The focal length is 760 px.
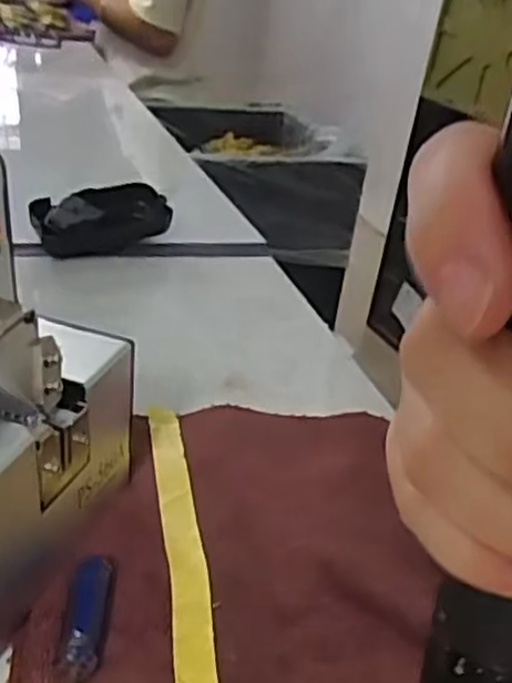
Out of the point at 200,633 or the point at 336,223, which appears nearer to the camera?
the point at 200,633

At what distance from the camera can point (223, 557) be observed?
0.31 metres

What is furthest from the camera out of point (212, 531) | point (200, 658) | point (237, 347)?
point (237, 347)

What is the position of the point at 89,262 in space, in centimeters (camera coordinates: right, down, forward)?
(-12.9, -5.7, 60.4)

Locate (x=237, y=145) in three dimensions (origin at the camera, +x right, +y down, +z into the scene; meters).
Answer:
(-0.042, -0.374, 1.667)

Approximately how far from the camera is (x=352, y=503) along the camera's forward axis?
36.2cm

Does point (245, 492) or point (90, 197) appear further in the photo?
point (90, 197)

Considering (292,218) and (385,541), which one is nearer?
(385,541)

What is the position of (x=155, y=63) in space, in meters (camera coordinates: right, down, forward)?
(-0.201, -0.515, 1.627)

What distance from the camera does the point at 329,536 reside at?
33.5cm

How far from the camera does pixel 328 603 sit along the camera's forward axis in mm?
299

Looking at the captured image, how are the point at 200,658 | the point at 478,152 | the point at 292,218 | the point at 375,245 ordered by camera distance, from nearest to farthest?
the point at 478,152, the point at 200,658, the point at 292,218, the point at 375,245

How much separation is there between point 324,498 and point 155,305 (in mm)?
233

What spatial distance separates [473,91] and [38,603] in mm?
2103

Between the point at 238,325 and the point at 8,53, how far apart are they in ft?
3.73

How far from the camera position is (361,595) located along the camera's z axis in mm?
306

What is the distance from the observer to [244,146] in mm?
1666

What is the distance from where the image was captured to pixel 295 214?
1399mm

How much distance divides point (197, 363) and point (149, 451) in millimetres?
117

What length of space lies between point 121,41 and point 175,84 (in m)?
0.13

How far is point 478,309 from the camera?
0.13 meters

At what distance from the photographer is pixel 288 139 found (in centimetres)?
170.9

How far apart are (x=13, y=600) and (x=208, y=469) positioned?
11.5 cm
